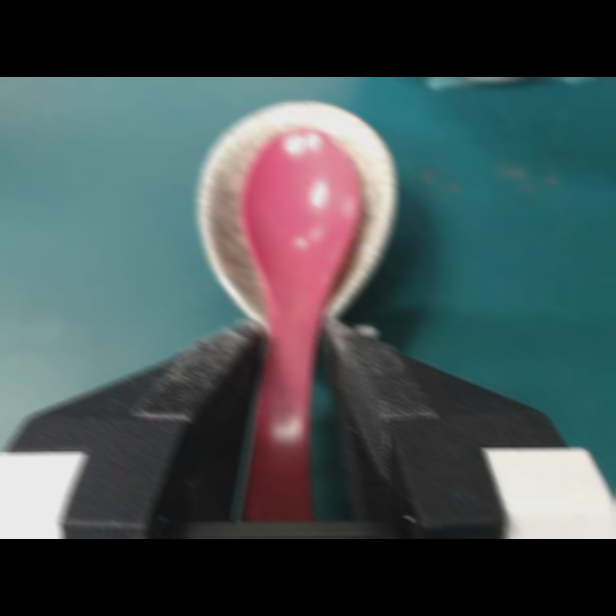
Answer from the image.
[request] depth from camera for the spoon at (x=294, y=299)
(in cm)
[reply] 18.6 centimeters
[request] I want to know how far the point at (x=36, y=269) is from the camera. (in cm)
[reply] 22.6 centimeters
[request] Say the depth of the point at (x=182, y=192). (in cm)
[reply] 24.0 centimeters
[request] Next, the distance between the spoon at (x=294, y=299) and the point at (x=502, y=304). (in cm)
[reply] 7.0 centimeters
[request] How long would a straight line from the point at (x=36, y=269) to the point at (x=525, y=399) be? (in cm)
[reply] 17.3 centimeters
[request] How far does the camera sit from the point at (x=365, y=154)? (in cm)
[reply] 20.5 centimeters
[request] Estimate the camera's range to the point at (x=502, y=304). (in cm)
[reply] 20.4 centimeters
